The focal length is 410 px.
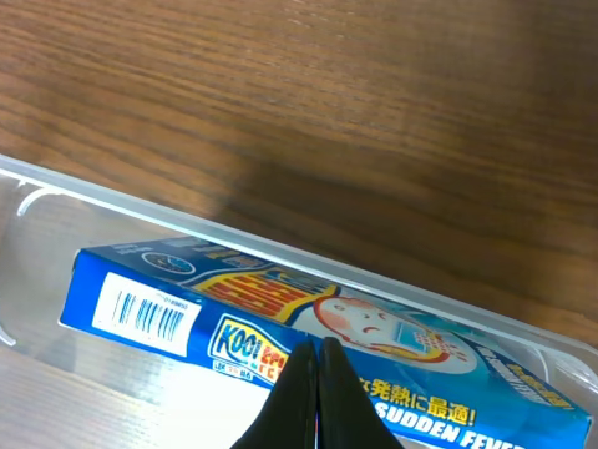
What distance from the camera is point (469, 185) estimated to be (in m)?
0.22

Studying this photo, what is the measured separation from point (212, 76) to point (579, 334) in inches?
10.04

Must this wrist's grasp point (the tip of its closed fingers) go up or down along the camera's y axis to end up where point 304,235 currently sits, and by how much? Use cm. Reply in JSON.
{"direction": "up", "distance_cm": 2.8}

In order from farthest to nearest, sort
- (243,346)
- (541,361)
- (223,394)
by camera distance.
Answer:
(223,394) → (541,361) → (243,346)

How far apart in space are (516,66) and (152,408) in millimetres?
288

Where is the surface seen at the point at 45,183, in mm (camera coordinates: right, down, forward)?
(-157, -25, 256)

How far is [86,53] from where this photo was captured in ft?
0.84

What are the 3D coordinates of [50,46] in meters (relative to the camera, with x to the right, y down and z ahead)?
(-0.156, -0.112, 0.259)

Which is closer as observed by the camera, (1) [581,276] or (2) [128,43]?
(1) [581,276]

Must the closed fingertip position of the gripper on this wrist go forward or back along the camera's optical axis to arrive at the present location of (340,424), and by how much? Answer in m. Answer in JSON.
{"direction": "back", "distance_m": 0.037}

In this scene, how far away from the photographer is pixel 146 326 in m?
0.12

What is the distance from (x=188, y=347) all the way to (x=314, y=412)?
0.06 m

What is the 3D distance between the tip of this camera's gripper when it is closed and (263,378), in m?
0.03

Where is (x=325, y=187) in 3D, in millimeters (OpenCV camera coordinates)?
(16, -21, 232)

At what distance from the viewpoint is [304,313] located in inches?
5.56

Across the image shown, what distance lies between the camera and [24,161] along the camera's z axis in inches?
10.19

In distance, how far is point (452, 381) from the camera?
0.12 meters

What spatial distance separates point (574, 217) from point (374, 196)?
11.0 centimetres

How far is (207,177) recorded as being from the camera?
0.24 metres

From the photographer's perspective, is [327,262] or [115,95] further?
[115,95]

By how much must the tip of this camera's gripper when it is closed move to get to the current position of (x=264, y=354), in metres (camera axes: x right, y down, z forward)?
(-0.014, 0.004, 0.024)

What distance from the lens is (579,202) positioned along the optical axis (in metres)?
0.21

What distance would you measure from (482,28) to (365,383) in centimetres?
20.8

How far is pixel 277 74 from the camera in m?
0.24

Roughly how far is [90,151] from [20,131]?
0.163 ft

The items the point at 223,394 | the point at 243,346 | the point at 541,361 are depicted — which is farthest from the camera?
the point at 223,394
